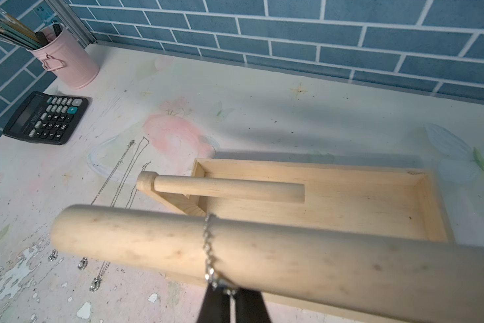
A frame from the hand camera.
- What's the black calculator's width?
A. 7 cm B. 32 cm C. 4 cm D. 15 cm
- D. 15 cm
